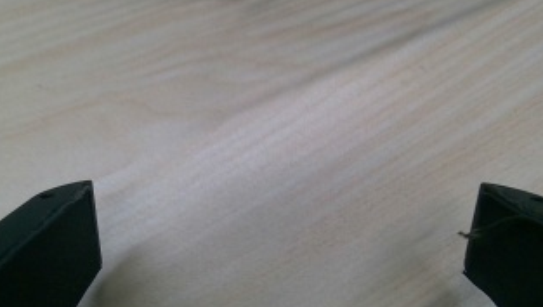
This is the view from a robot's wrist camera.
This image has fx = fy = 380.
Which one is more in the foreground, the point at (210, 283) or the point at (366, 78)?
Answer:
Looks like the point at (210, 283).
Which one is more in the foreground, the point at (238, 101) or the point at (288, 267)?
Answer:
Looks like the point at (288, 267).
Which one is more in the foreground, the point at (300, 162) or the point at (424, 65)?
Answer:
Looks like the point at (300, 162).
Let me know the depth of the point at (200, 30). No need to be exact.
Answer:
Roughly 149 mm from the viewpoint.
